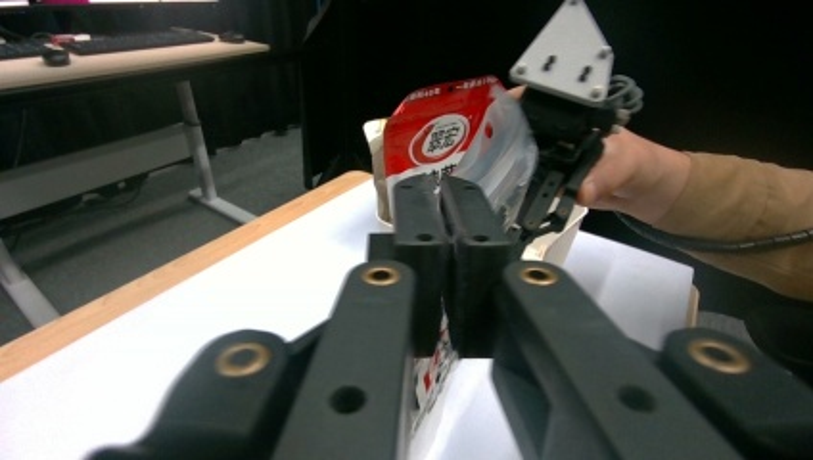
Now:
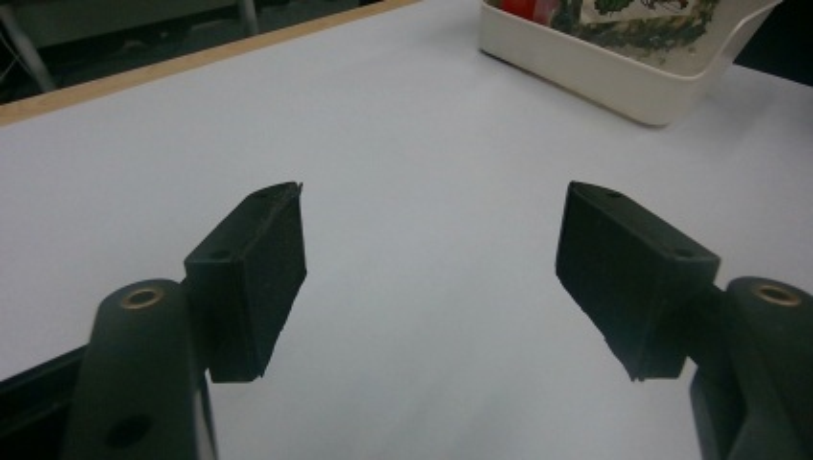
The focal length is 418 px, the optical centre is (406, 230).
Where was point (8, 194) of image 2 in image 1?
out of view
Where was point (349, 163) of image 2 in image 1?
hidden
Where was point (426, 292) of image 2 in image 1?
out of view
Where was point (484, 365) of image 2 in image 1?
out of view
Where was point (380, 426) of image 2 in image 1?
out of view
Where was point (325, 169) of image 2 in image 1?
hidden
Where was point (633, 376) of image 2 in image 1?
on the gripper
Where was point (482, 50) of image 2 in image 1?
hidden
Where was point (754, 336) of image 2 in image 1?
on the gripper
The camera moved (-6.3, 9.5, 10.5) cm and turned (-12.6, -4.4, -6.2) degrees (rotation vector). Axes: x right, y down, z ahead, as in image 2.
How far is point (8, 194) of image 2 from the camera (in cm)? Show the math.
Same point in image 1: out of view, so can't triangulate
Estimated depth ≈ 24.9 cm
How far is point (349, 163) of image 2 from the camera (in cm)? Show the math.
Same point in image 1: hidden, so can't triangulate
Estimated depth ≈ 29.4 cm
